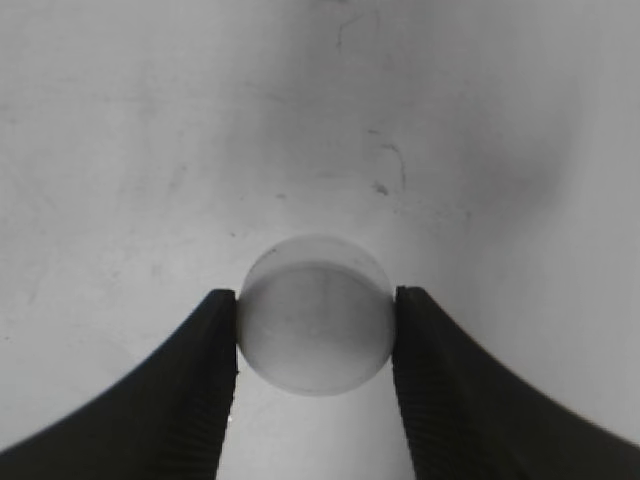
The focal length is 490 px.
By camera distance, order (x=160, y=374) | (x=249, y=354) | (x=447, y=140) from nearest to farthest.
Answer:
(x=160, y=374) → (x=249, y=354) → (x=447, y=140)

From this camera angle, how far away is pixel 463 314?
6.96 inches

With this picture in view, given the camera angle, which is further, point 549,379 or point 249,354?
point 549,379

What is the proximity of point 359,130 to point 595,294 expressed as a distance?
102 millimetres

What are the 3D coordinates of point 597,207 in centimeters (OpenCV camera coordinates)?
(9.3, -0.5, 16.7)

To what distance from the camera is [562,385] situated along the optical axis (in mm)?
183

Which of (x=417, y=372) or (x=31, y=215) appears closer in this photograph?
(x=417, y=372)

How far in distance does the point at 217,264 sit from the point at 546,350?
4.84 inches

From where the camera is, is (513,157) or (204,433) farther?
(513,157)

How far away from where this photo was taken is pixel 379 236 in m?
0.17

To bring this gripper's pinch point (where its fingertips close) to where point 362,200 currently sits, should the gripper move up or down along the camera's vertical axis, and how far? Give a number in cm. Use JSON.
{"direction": "up", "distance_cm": 3.3}

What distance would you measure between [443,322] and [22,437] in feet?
0.59

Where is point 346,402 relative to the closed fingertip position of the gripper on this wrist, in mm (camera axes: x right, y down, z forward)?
(10, 43, 65)

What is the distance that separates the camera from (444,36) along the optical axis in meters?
0.15

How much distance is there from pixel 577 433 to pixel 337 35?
0.420 feet

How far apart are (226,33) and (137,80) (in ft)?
0.11

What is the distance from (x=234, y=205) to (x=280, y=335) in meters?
0.07

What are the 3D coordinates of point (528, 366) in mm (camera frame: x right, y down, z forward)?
(76, 53, 182)

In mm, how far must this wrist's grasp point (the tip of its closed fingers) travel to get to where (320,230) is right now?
54

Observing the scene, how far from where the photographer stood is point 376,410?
187 millimetres

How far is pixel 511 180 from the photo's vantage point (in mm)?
165

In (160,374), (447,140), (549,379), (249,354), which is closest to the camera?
(160,374)

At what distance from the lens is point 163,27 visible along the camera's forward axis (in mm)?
155

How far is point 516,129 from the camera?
161 mm

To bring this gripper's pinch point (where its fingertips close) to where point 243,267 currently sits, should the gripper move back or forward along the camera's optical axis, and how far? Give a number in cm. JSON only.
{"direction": "forward", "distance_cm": 5.2}

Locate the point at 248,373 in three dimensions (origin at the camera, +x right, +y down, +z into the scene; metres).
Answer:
(-0.028, 0.057, 0.184)

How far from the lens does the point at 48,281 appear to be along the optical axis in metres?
0.17
